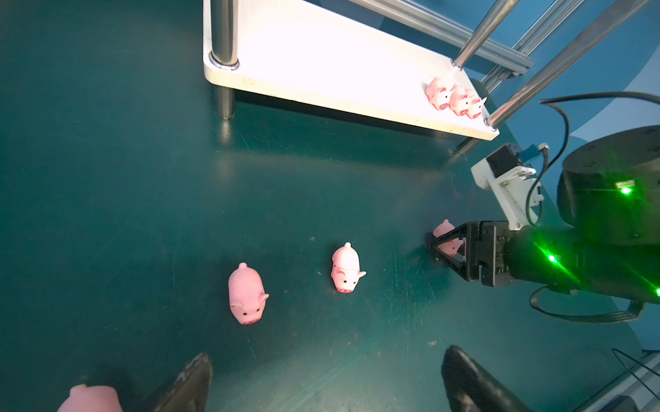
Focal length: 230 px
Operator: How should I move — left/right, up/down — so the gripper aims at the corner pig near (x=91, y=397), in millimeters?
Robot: left 149 mm, down 70 mm
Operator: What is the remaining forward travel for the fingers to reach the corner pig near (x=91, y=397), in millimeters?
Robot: 26 mm
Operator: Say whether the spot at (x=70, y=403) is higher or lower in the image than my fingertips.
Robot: lower
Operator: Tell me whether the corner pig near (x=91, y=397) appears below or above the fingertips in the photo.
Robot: below
